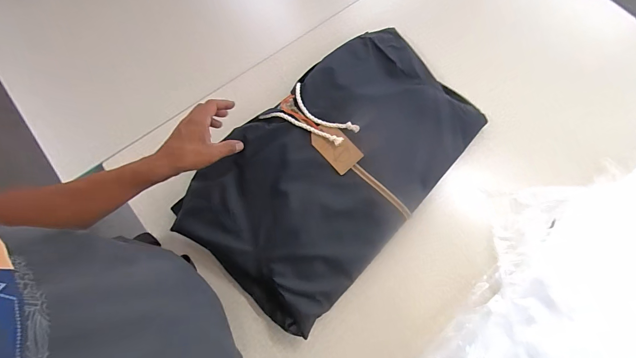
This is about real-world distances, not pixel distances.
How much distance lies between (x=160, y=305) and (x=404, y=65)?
59.3 cm

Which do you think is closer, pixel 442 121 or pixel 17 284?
pixel 17 284

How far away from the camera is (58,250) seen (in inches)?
10.07

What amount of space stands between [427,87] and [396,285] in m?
0.396

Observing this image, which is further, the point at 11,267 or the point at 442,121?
the point at 442,121

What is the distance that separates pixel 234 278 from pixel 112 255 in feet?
0.812

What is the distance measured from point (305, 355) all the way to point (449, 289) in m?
0.273

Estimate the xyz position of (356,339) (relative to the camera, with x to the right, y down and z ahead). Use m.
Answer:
(0.066, 0.272, 0.535)

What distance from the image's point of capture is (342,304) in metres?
0.552

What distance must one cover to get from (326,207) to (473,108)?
38.1 centimetres

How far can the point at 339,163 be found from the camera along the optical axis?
59.5cm

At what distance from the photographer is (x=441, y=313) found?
544 mm

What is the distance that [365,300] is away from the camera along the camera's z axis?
558 mm

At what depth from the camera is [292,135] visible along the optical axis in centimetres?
59.7

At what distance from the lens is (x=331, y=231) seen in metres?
0.543

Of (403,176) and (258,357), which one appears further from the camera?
(403,176)

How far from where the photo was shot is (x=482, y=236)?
587 mm

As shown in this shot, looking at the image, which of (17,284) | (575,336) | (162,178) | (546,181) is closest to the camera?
(17,284)

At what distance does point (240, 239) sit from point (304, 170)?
0.530 ft

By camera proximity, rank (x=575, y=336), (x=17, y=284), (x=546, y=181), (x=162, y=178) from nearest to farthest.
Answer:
(x=17, y=284) → (x=162, y=178) → (x=575, y=336) → (x=546, y=181)

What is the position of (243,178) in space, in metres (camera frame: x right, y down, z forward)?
(-0.133, -0.001, 0.566)

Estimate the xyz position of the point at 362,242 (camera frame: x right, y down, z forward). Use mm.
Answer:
(77, 109, 541)

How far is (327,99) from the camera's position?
0.609 meters
